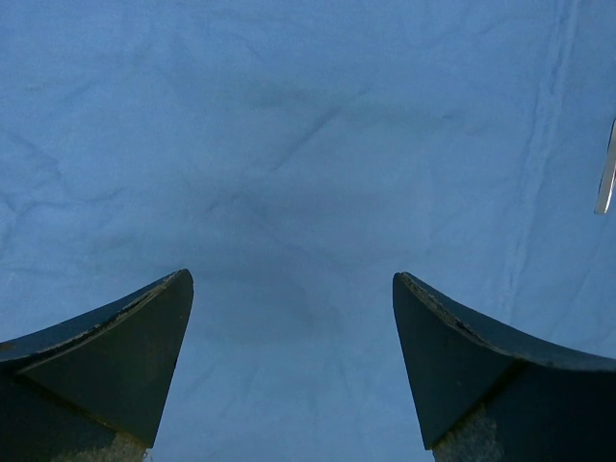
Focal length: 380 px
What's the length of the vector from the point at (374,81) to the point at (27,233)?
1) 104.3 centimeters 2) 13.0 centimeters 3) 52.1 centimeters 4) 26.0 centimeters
4
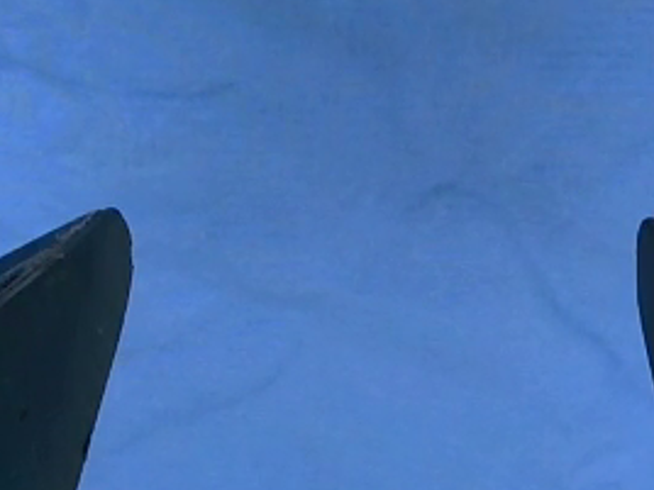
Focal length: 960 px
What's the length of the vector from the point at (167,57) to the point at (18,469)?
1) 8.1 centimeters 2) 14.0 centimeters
2
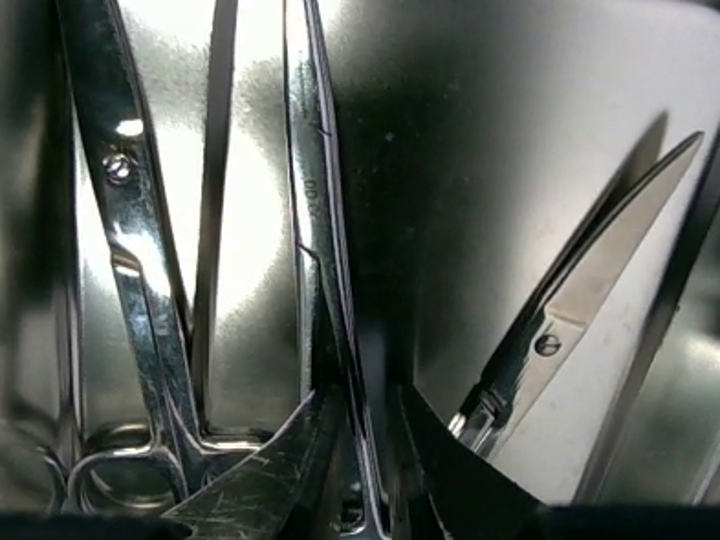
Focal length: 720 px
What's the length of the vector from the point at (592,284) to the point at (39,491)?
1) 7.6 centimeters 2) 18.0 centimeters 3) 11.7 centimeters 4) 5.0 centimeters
3
